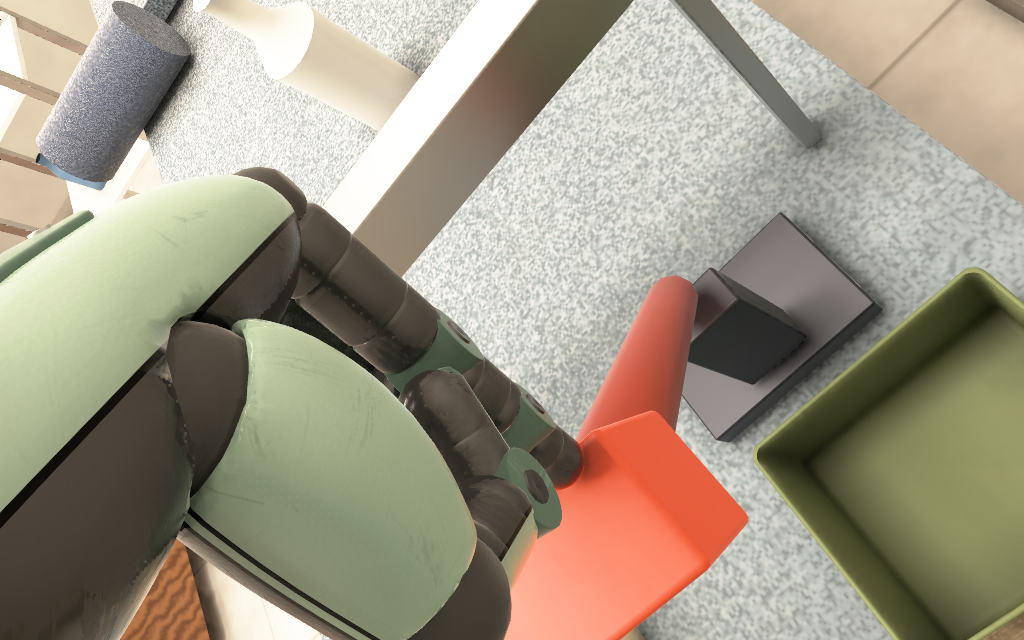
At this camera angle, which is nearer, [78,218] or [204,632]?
[78,218]

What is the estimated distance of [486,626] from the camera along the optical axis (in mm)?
90

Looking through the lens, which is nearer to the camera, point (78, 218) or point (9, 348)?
point (9, 348)

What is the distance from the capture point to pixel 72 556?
0.186ft

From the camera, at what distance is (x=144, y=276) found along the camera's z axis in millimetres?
77

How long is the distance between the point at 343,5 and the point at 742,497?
0.78 meters

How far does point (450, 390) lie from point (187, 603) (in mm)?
2370

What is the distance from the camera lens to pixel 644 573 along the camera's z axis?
0.494 feet

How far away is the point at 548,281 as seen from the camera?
69.5 cm

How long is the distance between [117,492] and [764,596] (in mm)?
536

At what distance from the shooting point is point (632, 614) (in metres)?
0.15

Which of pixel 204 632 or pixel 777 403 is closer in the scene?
pixel 777 403

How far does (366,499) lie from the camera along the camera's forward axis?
7.9 cm

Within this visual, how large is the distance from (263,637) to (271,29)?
6.086ft

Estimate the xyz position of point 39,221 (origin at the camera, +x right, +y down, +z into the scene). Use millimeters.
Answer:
(-2126, -443, 3501)

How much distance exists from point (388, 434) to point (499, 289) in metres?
0.65

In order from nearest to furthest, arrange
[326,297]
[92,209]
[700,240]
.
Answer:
1. [326,297]
2. [700,240]
3. [92,209]

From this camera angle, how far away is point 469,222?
30.40 inches

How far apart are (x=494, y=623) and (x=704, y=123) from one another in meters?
0.59

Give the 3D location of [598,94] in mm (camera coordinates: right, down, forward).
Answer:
(78, -204, 703)

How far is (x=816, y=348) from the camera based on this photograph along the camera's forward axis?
515 mm

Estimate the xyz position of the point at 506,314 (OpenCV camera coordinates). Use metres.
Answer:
(-0.005, -0.005, 0.718)

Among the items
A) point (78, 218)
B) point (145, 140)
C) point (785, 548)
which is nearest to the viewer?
point (78, 218)
